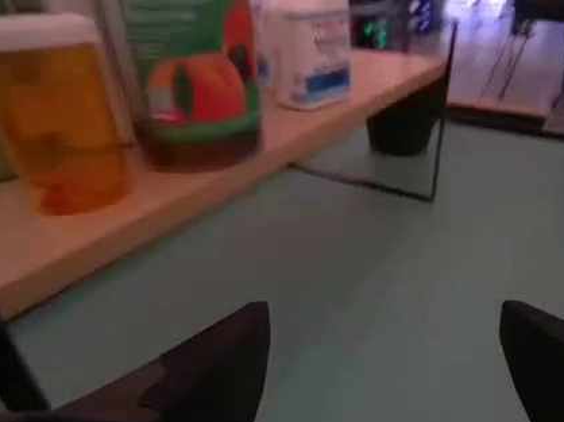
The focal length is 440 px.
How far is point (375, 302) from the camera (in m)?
0.346
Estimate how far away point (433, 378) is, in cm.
28.4
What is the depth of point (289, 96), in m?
0.280
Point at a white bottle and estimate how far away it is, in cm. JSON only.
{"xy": [308, 39], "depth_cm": 26.2}
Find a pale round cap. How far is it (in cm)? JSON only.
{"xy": [35, 31], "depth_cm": 14.5}
